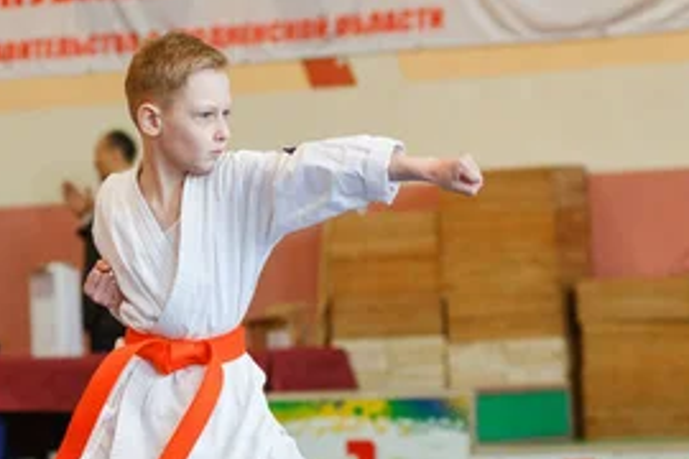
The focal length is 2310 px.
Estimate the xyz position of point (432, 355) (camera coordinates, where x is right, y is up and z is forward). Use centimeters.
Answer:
(44, -63, 1148)

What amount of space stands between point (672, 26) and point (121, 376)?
25.7 ft

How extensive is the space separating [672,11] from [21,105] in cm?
371

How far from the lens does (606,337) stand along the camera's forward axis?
11.2 metres

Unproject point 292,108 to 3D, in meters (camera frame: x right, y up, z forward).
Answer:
(-0.28, 0.65, 12.44)

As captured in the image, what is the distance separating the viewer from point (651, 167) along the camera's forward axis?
467 inches

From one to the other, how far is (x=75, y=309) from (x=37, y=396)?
728 mm

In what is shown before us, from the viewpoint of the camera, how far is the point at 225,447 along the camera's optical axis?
4233 mm

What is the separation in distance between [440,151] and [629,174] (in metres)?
1.02

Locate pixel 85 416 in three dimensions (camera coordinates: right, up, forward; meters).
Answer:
(-0.49, -0.36, 4.37)

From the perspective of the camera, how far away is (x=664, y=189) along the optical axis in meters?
11.9

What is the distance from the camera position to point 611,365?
11135mm

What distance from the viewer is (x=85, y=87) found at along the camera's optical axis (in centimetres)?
1286

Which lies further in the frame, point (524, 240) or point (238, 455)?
point (524, 240)

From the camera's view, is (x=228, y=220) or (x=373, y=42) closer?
(x=228, y=220)

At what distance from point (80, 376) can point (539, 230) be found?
2.39m

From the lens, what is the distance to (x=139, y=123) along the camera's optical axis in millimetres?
4302

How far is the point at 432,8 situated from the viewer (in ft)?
40.0

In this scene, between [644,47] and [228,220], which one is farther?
[644,47]

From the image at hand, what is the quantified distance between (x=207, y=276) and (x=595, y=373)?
709 centimetres

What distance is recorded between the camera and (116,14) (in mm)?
12755
